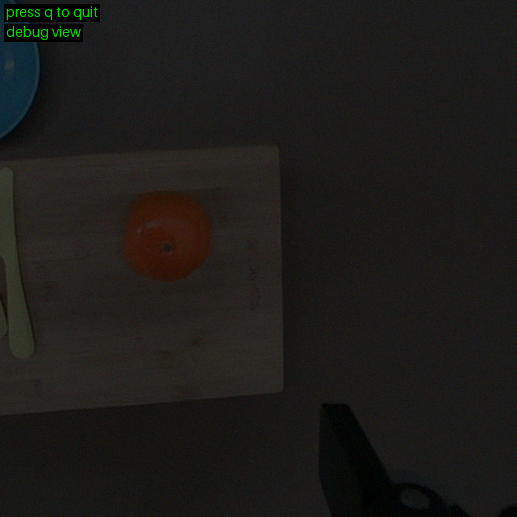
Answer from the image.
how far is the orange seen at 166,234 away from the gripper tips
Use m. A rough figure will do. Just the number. 0.28
